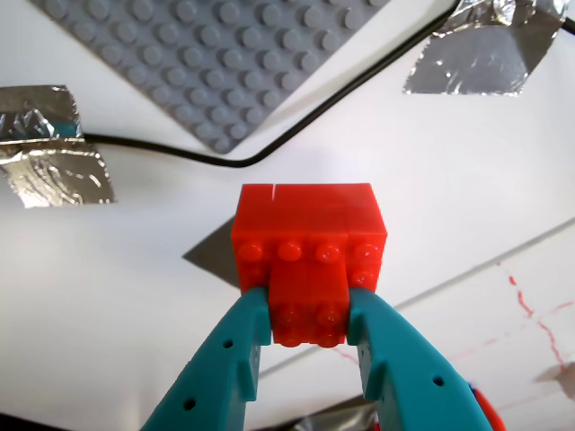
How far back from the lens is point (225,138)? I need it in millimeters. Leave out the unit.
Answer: 120
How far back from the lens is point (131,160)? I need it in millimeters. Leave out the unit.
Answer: 128
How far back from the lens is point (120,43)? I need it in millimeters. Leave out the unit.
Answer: 99
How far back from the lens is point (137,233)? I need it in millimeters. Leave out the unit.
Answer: 156
